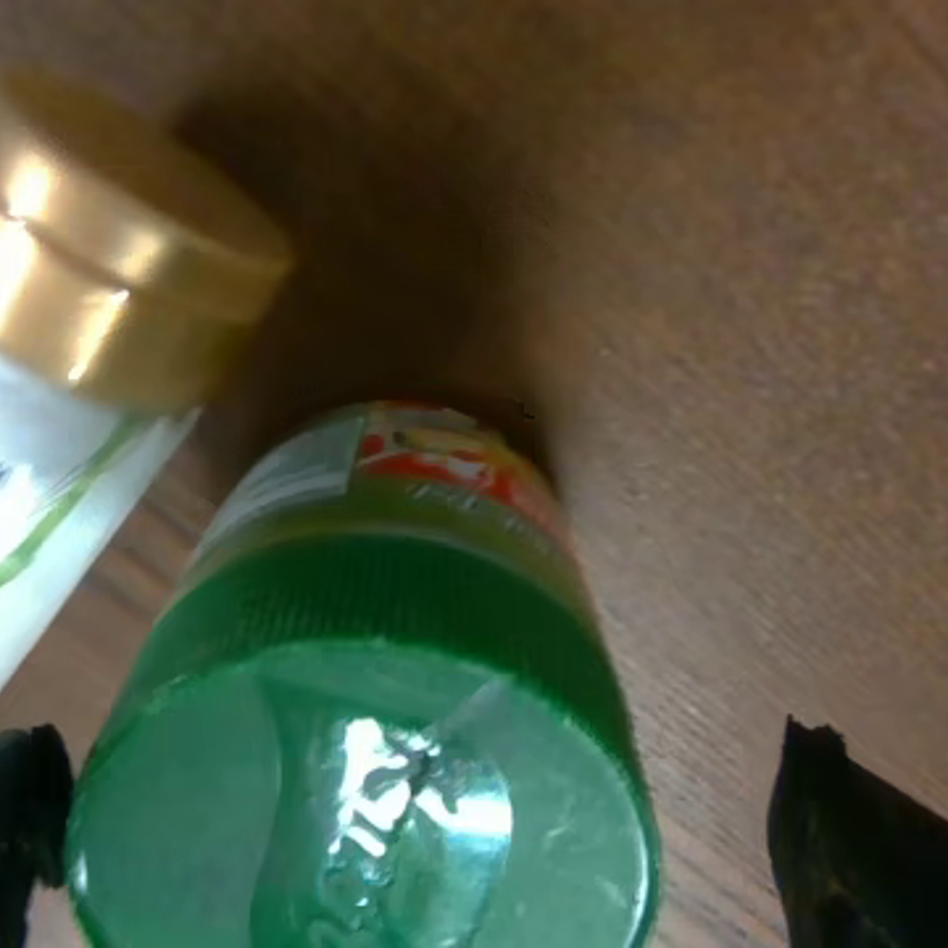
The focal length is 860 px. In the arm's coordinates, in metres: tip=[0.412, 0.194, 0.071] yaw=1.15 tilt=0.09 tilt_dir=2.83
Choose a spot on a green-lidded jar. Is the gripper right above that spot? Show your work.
Green-lidded jar: pixel (362, 786)
Going straight down, the gripper lands at: (396, 784)
Error right in the picture ≈ -0.004 m
Error up in the picture ≈ 0.002 m
Picture right, in the arm's axes = (cos(yaw), sin(yaw)) = (cos(1.15), sin(1.15)) = (0.408, 0.913)
Picture up, in the arm's axes = (-sin(yaw), cos(yaw)) = (-0.913, 0.408)
Move = error right * picture right + error up * picture up = -0.004 * (0.408, 0.913) + 0.002 * (-0.913, 0.408) = (-0.003, -0.003) m
Target = tip + move = (0.412, 0.194) + (-0.003, -0.003) = (0.409, 0.191) m
Distance to move = sqrt((-0.003)^2 + (-0.003)^2) = 0.004 m
Lined up (within 0.02 m)? 0.004 < 0.02, so yes
